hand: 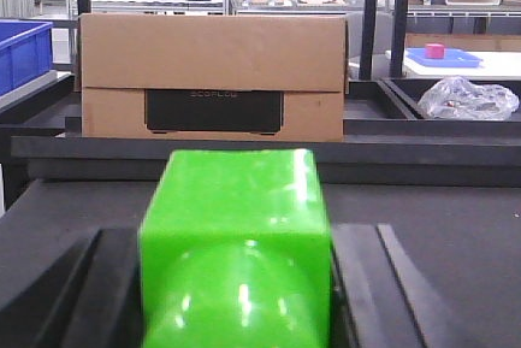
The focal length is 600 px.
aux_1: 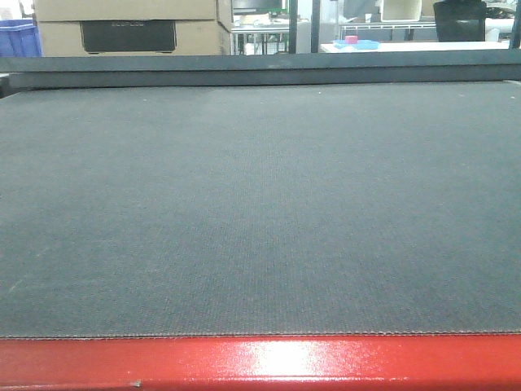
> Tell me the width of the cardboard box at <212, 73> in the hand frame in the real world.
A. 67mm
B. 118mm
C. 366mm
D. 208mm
D
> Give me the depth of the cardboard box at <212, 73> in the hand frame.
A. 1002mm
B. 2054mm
A
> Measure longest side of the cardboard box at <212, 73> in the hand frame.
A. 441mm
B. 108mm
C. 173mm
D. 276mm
A
